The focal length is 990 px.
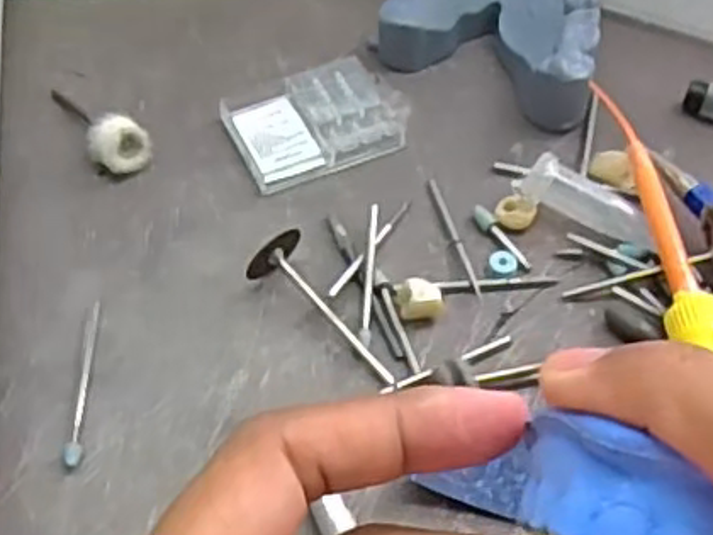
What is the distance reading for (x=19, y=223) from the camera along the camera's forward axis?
26.6 centimetres

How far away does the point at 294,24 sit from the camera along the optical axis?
31.7cm

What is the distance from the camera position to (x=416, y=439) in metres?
0.165

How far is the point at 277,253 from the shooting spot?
0.821ft

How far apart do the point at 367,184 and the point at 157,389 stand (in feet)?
0.273

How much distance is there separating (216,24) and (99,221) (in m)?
0.084

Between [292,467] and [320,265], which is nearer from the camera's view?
[292,467]

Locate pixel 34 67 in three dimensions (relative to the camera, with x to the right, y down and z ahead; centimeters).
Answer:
(-9.7, -6.0, 29.9)

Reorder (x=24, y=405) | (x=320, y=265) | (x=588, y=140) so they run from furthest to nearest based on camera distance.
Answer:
(x=588, y=140), (x=320, y=265), (x=24, y=405)

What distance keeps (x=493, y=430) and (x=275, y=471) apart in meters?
0.038

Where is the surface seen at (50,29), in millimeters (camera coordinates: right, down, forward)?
(-95, -74, 310)

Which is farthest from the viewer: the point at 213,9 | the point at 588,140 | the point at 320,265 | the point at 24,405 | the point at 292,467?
the point at 213,9

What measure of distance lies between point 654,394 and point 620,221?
4.96 inches

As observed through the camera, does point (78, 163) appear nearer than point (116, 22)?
Yes

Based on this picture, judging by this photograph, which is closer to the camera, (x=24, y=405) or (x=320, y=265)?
(x=24, y=405)

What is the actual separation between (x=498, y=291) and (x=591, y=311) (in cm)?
2.4

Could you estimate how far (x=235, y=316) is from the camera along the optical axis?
249mm

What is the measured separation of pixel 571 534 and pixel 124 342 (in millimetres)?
135

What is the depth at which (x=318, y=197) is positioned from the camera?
0.274 meters

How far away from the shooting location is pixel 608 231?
26.1cm

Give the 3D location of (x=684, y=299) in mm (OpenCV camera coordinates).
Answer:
(77, 8, 236)

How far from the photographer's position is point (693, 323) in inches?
9.08

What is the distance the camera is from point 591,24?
0.279 meters
